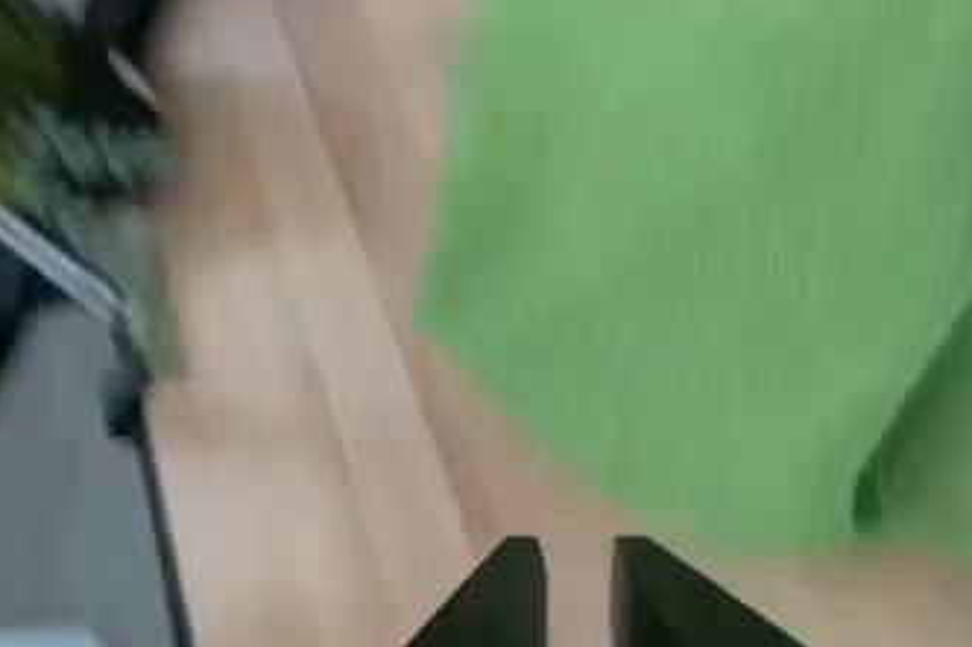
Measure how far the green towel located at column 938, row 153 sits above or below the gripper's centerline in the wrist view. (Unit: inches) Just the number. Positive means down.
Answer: -1.5
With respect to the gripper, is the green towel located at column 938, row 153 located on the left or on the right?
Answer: right
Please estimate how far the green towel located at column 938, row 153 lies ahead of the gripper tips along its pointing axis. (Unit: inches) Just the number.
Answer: 3.5
